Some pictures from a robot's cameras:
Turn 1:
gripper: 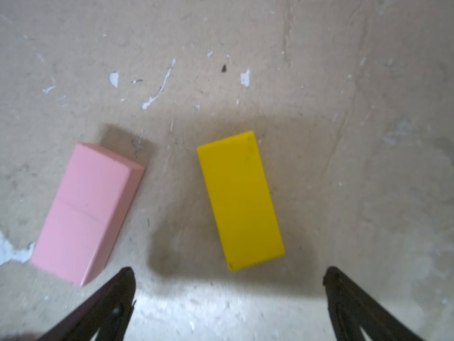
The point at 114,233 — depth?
approx. 10.3 cm
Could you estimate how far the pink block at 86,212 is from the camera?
approx. 9.4 cm
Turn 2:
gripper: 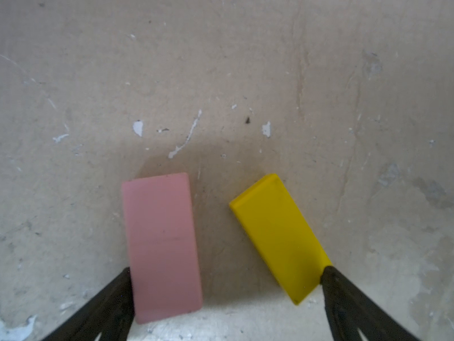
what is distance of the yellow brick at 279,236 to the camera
approx. 9.7 cm
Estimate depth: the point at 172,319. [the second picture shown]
approx. 10.2 cm
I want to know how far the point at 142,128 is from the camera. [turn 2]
approx. 10.3 cm
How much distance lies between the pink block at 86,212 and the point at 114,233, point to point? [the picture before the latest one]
approx. 1.7 cm
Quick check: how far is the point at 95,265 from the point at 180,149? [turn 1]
approx. 7.0 cm
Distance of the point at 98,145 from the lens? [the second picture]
approx. 10.0 cm
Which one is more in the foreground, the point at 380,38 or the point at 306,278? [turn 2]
the point at 306,278
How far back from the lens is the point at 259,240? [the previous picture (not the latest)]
approx. 9.2 cm
